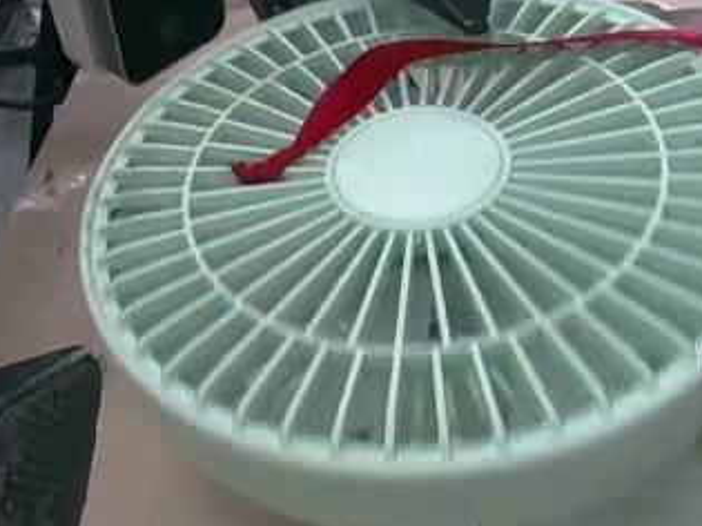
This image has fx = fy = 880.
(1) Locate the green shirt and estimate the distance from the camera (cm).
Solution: green shirt not found
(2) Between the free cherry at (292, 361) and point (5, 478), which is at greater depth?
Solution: not in this picture
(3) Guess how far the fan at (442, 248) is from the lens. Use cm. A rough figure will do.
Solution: about 17 cm
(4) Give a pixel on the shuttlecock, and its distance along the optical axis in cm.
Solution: no shuttlecock in view
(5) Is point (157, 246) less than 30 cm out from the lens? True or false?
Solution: true
